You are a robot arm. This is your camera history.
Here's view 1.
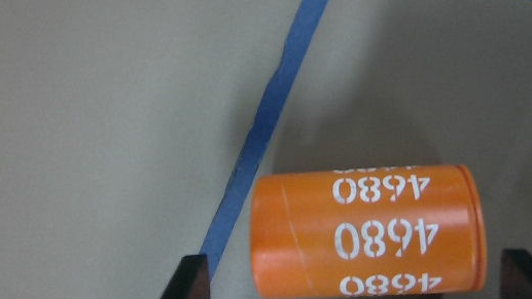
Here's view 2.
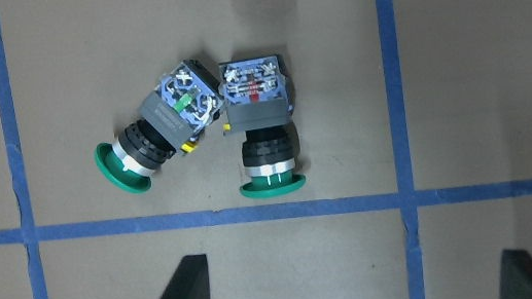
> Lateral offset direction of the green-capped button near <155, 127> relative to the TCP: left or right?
left
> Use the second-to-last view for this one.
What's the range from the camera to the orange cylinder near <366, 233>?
163 mm
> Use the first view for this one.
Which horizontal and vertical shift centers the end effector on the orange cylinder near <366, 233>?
6 mm to the right, 9 mm up
